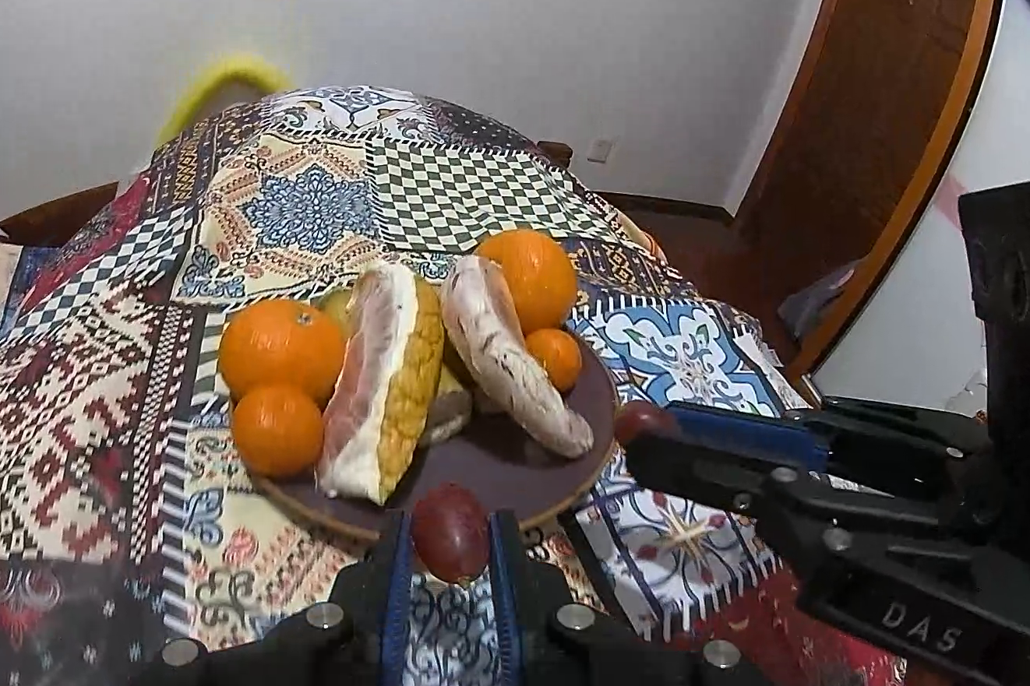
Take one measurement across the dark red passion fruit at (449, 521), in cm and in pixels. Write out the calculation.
Physical size ≈ 2.6 cm
Edges: (449, 483), (449, 583)
Size in the image = 583 − 483 = 100 px
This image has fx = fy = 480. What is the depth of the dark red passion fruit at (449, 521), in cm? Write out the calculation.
Depth = focal length × physical size / size in the image = 480 × 2.6 / 100 = 12.5 cm
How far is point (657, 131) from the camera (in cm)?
155.1
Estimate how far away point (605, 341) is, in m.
0.30
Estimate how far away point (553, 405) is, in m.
0.19
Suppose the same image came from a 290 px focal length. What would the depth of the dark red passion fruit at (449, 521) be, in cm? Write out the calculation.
Depth = focal length × physical size / size in the image = 290 × 2.6 / 100 = 7.5 cm
